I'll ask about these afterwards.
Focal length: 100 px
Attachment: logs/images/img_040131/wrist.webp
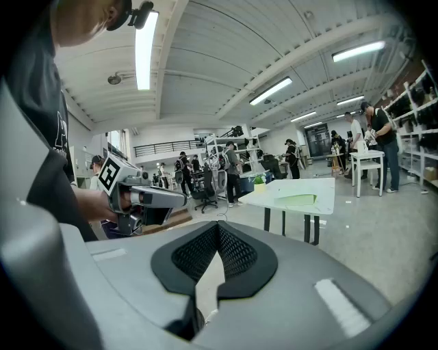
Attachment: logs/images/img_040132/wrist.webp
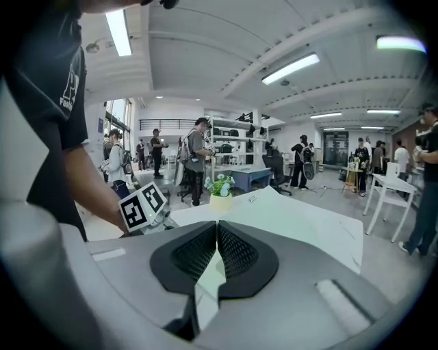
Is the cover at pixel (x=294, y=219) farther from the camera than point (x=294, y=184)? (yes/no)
No

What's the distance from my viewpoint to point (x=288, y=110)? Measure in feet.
About 11.9 feet

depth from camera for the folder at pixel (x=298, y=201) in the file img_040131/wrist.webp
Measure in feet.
About 1.7 feet

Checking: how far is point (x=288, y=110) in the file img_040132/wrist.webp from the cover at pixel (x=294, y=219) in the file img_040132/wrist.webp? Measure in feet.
About 16.5 feet

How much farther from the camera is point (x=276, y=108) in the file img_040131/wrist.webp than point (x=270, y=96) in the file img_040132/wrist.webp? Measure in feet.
1.8 feet

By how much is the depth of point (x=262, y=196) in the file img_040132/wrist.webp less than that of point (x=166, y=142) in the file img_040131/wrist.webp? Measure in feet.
23.7 feet

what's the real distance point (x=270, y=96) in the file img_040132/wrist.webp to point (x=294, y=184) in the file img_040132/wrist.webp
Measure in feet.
About 9.7 feet

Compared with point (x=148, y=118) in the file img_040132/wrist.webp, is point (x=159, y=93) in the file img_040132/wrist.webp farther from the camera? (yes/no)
No

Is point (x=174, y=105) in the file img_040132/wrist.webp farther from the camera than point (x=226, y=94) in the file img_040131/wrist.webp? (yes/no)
Yes

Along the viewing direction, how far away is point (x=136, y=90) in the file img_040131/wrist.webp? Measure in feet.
About 4.8 feet

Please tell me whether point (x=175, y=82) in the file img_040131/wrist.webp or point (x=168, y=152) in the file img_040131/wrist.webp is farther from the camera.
Point (x=168, y=152) in the file img_040131/wrist.webp

